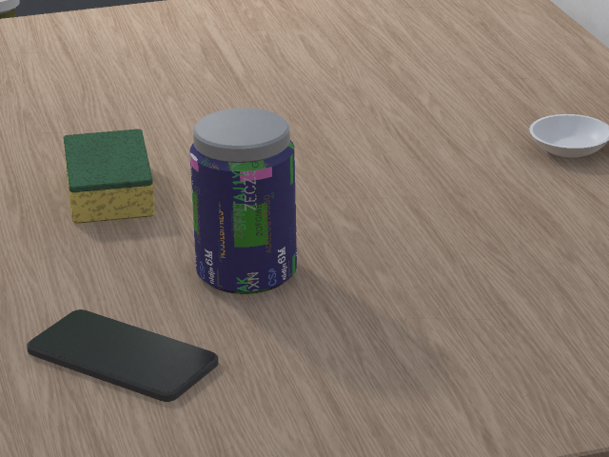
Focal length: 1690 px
Operator: Distance of the phone at column 124, row 355 from the lens? In m, please.
Robot: 1.30 m
Operator: How far is the jar at column 244, row 200 from where the picture was taken? In m, please.
Robot: 1.35 m
Operator: So how far is the spot at pixel column 222, row 121 from the phone at column 124, row 355? In m, please.
Robot: 0.21 m
Operator: Could you check if the bowl at column 570, row 134 is closer to the camera than 1 m? Answer yes or no.
Robot: no
Operator: From the camera's viewpoint, is the sponge at column 108, row 176 closer in than the spot at pixel column 126, row 94? Answer yes or no.
Robot: yes
Operator: Need depth of the spot at pixel column 276, row 213 from the camera. In m, please.
Robot: 1.37 m
